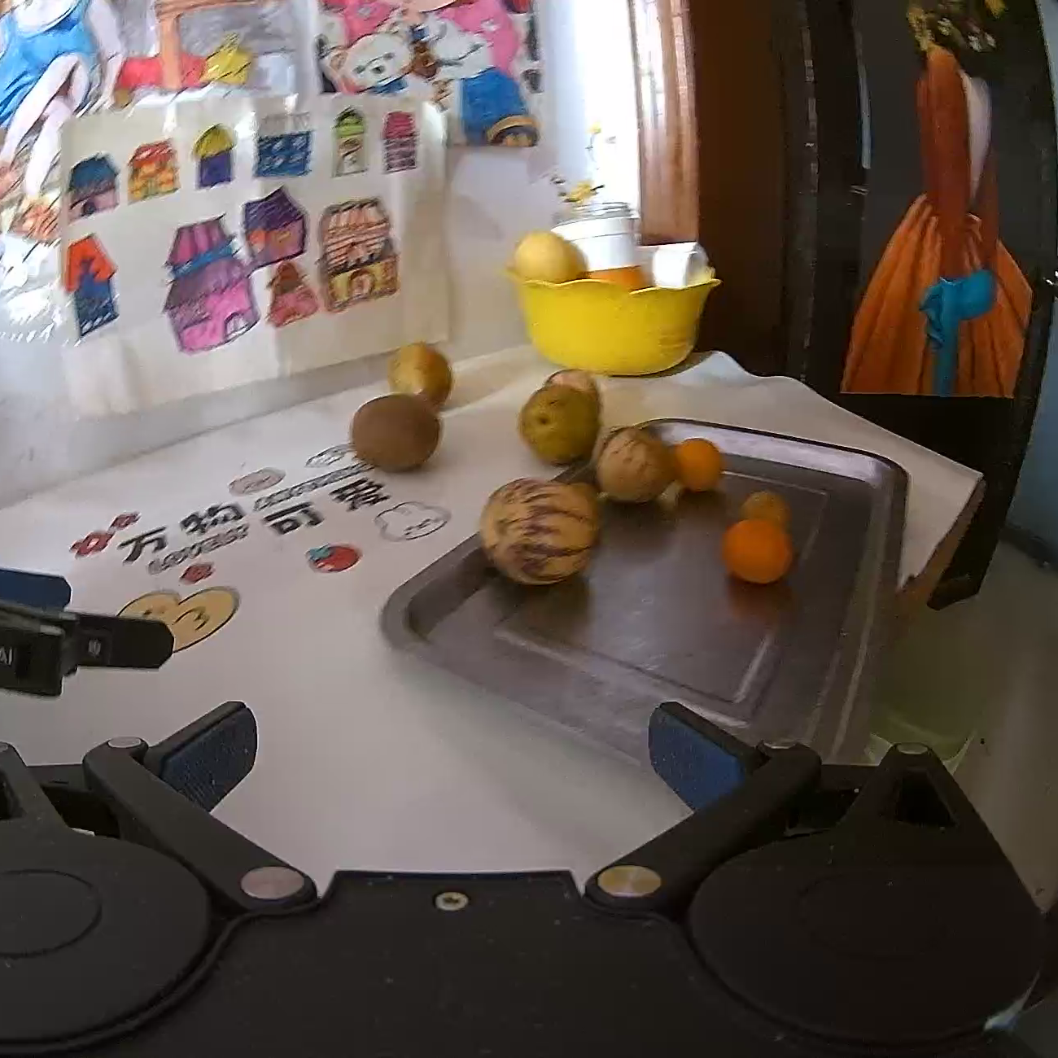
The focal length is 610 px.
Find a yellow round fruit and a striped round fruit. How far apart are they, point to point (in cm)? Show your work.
Yellow round fruit: at (547, 259), depth: about 46.8 cm
Striped round fruit: at (537, 526), depth: about 25.9 cm
Difference across the image: about 24.5 cm
Depth difference = 46.8 - 25.9 = 20.9 cm
Straight-line distance = sqrt(difference across the image^2 + depth difference^2) = sqrt(24.5^2 + 20.9^2) = 32.2 cm
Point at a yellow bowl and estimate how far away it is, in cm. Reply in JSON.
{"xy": [592, 325], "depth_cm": 48.9}
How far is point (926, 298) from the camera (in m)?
0.673
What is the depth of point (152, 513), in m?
0.383
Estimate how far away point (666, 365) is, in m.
0.523
